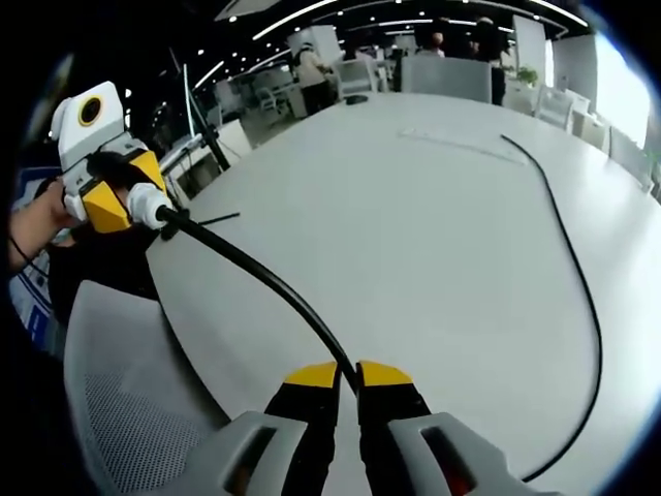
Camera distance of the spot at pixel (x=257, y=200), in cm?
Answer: 38.3 cm
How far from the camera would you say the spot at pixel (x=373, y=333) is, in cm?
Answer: 18.6 cm
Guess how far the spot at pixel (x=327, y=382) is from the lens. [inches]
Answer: 3.1 in
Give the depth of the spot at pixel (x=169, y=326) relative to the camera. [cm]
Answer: 25.3 cm
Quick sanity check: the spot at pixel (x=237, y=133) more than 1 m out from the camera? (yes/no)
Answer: yes
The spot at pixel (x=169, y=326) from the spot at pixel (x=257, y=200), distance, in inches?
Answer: 10.8 in
